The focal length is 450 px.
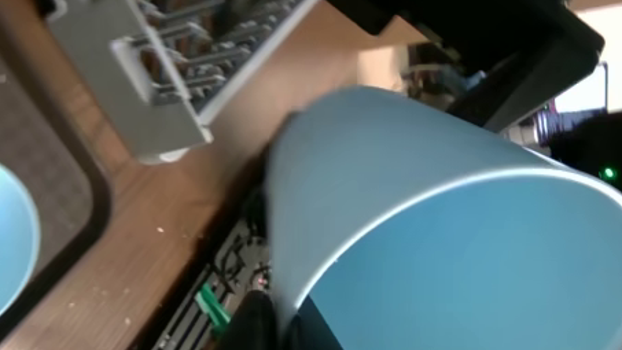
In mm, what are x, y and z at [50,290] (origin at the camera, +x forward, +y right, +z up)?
(346, -211, -94)

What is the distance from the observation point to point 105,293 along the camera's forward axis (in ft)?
1.323

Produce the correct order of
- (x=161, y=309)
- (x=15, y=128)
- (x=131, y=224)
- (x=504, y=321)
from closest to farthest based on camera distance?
(x=504, y=321) < (x=15, y=128) < (x=131, y=224) < (x=161, y=309)

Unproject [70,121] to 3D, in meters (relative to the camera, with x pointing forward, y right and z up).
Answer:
(0.356, -0.202, 0.045)

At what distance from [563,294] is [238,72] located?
45.5cm

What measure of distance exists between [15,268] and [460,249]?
29.8cm

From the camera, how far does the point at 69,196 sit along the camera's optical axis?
0.367m

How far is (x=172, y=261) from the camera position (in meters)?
0.478

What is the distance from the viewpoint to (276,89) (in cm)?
66.0

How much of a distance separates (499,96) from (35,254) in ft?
1.001

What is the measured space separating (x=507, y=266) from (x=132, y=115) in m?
0.345

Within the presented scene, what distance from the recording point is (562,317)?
119mm

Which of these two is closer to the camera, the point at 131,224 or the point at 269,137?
the point at 131,224

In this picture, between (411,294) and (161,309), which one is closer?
(411,294)

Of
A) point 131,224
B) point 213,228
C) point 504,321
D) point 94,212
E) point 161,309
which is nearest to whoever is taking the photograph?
point 504,321

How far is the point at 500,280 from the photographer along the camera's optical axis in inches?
5.22

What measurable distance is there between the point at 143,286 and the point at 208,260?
0.273ft

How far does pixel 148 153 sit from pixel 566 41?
13.91 inches

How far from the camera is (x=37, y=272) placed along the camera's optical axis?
344mm

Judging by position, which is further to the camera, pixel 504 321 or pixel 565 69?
pixel 565 69

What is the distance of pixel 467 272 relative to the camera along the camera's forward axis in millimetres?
139

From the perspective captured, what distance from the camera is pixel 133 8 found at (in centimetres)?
31.4

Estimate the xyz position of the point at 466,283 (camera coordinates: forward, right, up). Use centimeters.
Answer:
(13.9, 4.6, -3.2)
